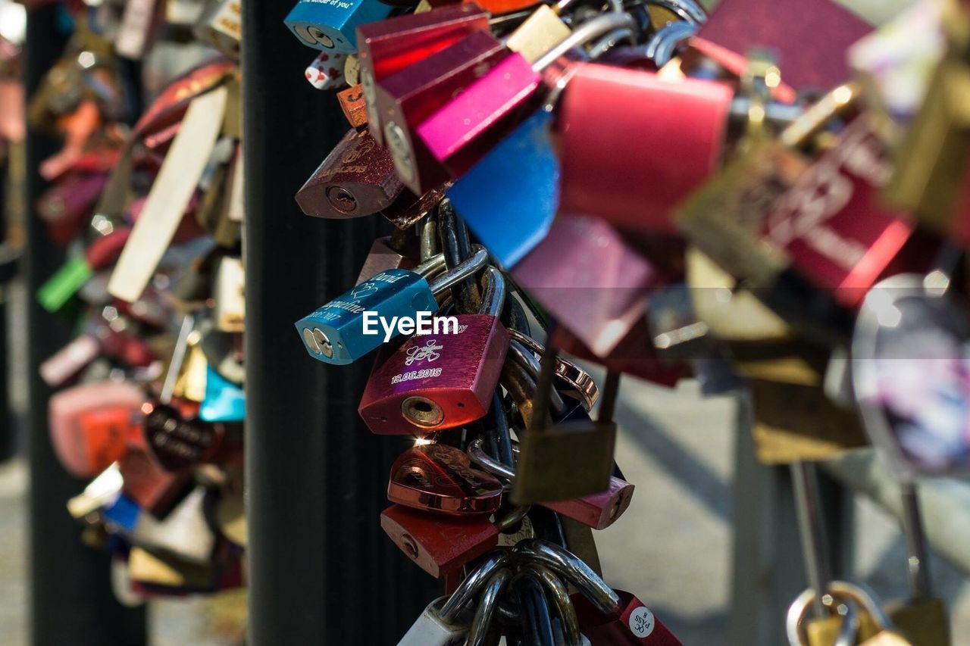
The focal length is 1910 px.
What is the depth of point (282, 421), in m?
0.657
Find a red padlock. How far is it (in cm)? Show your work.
Pixel: (638, 142)
Edges: (561, 185), (731, 92)
Size in the image = √((731 - 561)² + (185 - 92)²) = 194 px
Physical size ≈ 4.3 cm
Depth = focal length · physical size / size in the image = 1910 · 4.3 / 194 = 42.3 cm
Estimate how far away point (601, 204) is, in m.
0.431
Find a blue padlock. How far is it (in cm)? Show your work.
Pixel: (380, 310)
Edges: (305, 346), (486, 253)
Size in the image = √((486 - 305)² + (346 - 253)²) = 203 px
Physical size ≈ 6.0 cm
Depth = focal length · physical size / size in the image = 1910 · 6.0 / 203 = 56.5 cm
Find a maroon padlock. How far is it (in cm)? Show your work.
Pixel: (840, 217)
Edges: (837, 301), (862, 114)
Size in the image = √((862 - 837)² + (301 - 114)²) = 189 px
Physical size ≈ 4.0 cm
Depth = focal length · physical size / size in the image = 1910 · 4.0 / 189 = 40.4 cm
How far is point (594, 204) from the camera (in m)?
0.432
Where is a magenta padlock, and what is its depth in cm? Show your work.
Pixel: (502, 101)
Edges: (433, 154), (624, 14)
Size in the image = √((624 - 433)² + (154 - 14)²) = 237 px
Physical size ≈ 6.0 cm
Depth = focal length · physical size / size in the image = 1910 · 6.0 / 237 = 48.4 cm
